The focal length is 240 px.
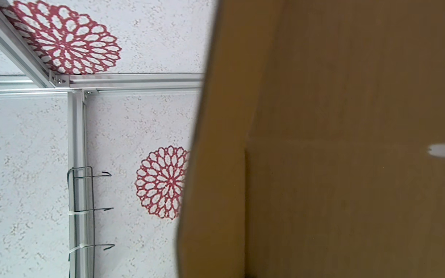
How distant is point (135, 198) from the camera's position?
58.0 centimetres

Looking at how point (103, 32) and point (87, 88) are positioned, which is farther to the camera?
point (87, 88)

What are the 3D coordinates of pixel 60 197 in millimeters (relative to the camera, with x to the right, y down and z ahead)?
(-358, 122, 545)

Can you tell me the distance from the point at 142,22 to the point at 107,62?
15.1 centimetres

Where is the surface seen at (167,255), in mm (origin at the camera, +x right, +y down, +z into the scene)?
(-129, 258, 562)

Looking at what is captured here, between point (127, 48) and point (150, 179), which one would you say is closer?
point (127, 48)

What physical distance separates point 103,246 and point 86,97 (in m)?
0.333

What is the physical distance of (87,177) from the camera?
545mm

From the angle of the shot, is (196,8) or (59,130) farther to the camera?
(59,130)

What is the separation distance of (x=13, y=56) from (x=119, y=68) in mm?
189

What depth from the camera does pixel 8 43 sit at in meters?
0.429

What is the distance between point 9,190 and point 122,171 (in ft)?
0.743

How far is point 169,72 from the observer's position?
0.633 meters

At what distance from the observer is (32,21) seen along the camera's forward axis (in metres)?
0.438

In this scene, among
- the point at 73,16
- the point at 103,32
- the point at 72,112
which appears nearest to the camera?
the point at 73,16

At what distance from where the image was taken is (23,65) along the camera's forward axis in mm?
485

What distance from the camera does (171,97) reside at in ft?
2.165

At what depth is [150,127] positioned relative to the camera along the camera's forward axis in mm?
630

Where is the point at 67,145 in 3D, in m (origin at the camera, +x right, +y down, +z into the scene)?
(-0.357, 0.015, 0.576)

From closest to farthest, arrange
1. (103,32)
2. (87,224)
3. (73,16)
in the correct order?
(73,16) < (103,32) < (87,224)

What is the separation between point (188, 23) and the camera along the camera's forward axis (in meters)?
0.486

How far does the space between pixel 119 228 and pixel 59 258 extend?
0.126 metres

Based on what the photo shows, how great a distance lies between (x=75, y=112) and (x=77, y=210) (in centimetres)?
20.5
